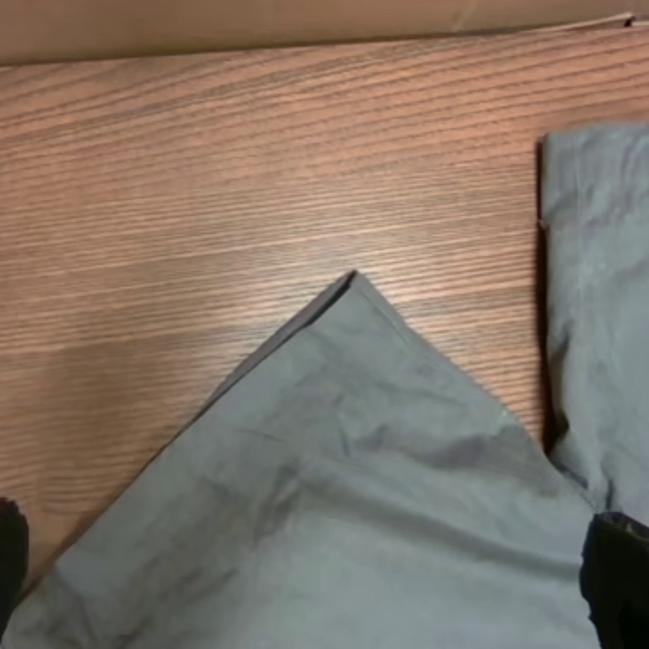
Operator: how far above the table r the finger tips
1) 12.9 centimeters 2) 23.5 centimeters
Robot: 2) 23.5 centimeters
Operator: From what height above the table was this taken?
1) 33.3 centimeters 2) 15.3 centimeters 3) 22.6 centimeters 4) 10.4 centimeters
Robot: 1) 33.3 centimeters
